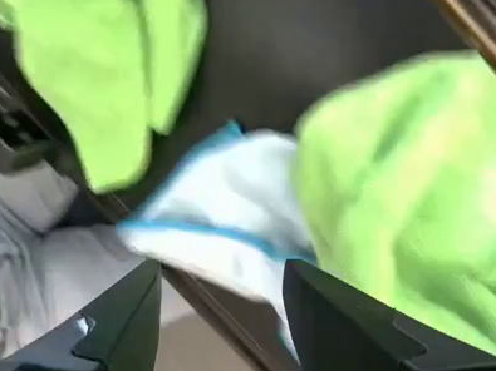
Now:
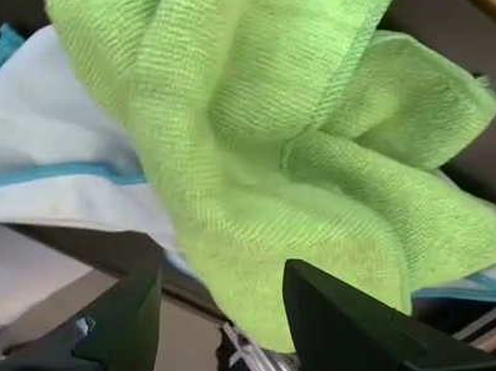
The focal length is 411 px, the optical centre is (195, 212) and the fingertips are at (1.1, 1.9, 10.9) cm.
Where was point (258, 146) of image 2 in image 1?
[416, 270]
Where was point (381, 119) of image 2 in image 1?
out of view
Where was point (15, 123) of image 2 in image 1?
[209, 190]
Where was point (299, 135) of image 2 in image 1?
[450, 273]
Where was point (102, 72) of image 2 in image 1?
[324, 184]
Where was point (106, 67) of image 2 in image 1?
[331, 182]
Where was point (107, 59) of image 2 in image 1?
[336, 178]
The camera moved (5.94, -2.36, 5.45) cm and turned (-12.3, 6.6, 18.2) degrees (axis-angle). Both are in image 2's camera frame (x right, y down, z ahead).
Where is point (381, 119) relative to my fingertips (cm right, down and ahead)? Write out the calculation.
Match in image 1: out of view, so can't triangulate
Depth by eye ≈ 17.9 cm
Right of the camera = (x - centre x) · depth / focal length = (381 - 195) · 17.9 / 411 = 8.1 cm
Down from the camera = (y - centre y) · depth / focal length = (119 - 212) · 17.9 / 411 = -4.1 cm
Offset = (right, down, depth) - fingertips = (8.1, -4.1, 17.9) - (1.1, 1.9, 10.9) = (7.0, -6.0, 7.0) cm
Between the fingers? no
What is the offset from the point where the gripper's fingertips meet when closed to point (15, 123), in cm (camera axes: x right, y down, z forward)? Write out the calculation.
Match in image 1: (209, 190)
Lens distortion: small
Without the rotation = (209, 190) rotated by (12.3, -6.6, -18.2) degrees = (140, 104)
Parallax in x = 140 - 15 = 125 px
Pixels from centre = 140 - 195 = -55 px
Depth = (focal length · move right - pixels from centre · move ahead) / parallax = (411 · 5.94 - (-55) · 5.45) / 125 = (2441.34 - (-299.75)) / 125 = 2741.09 / 125 = 21.9 cm
Right of the camera = (x - centre x) · depth / focal length = (15 - 195) · 21.9 / 411 = -9.6 cm
Down from the camera = (y - centre y) · depth / focal length = (123 - 212) · 21.9 / 411 = -4.7 cm
Offset = (right, down, depth) - fingertips = (-9.6, -4.7, 21.9) - (1.1, 1.9, 10.9) = (-10.7, -6.6, 11.0) cm
Between the fingers? no
